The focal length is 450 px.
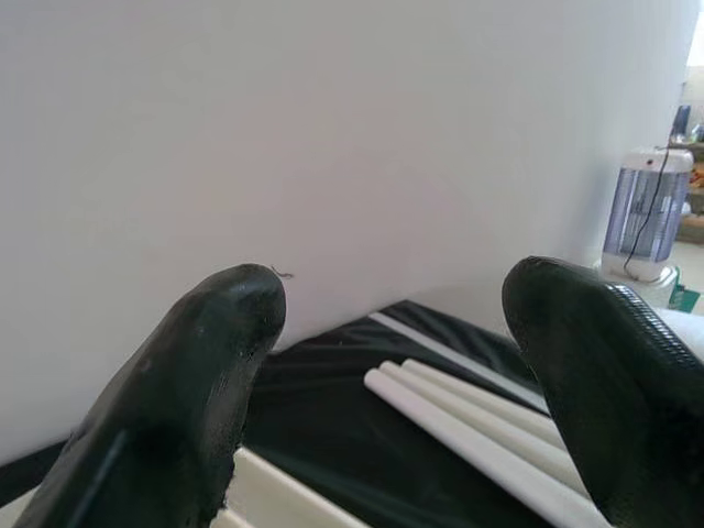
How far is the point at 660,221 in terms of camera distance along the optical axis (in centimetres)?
118.6

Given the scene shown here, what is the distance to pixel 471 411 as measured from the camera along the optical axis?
0.525 m

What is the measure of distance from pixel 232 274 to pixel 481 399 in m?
0.523

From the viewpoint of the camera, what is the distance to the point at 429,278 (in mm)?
848

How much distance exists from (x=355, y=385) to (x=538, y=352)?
527 mm

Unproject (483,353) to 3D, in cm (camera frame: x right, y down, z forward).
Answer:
(19.2, 13.8, 67.7)

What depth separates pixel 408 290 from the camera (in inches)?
32.21

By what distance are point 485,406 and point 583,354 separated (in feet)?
1.680

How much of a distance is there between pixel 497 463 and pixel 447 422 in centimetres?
7.1

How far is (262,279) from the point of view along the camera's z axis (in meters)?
0.092

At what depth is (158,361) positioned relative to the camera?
6.3cm

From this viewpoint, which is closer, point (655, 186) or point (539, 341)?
point (539, 341)

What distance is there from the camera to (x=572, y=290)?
0.259ft

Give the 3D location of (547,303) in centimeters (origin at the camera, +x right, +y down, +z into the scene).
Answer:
(3.6, 0.8, 8.5)

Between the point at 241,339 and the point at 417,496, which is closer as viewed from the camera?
the point at 241,339

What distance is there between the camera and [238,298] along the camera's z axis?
8.2cm

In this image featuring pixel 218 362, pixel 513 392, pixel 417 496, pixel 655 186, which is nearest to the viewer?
pixel 218 362

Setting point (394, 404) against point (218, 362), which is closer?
point (218, 362)

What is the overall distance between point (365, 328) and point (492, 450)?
1.061ft

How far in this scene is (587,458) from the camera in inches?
2.89

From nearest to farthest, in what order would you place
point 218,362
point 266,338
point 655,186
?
point 218,362 → point 266,338 → point 655,186

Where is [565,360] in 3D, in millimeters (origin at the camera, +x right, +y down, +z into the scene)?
(37, 17, 78)
